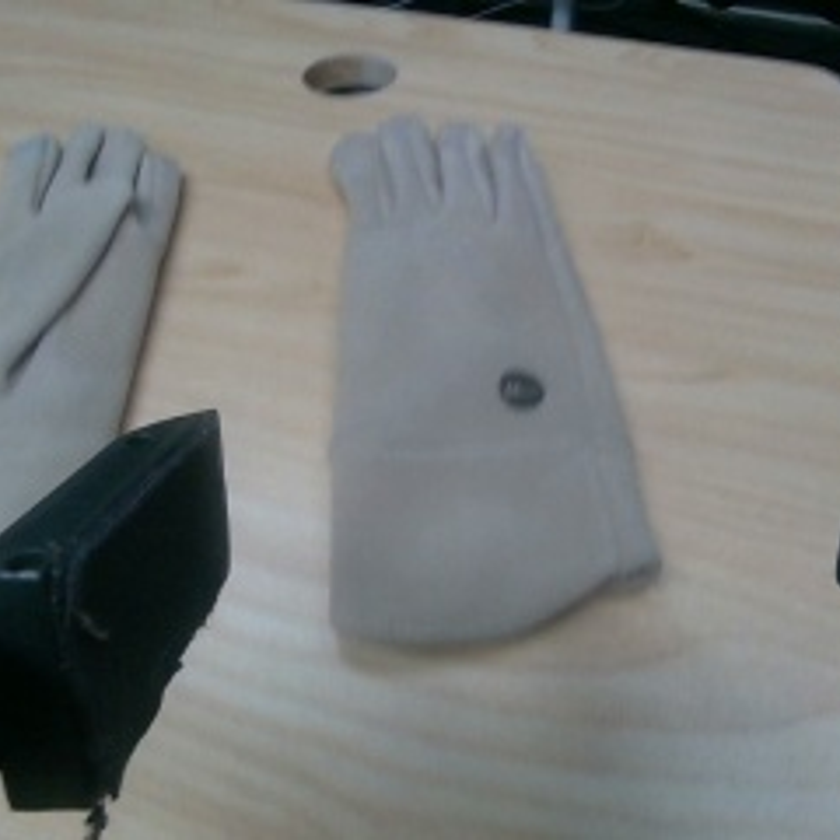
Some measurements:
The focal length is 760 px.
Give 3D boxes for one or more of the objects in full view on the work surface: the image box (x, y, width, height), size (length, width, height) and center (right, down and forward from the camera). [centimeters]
- beige glove: [332, 119, 326, 525]; [22.5, 8.6, 1.9]; [1.5, -3.6, 25.9] cm

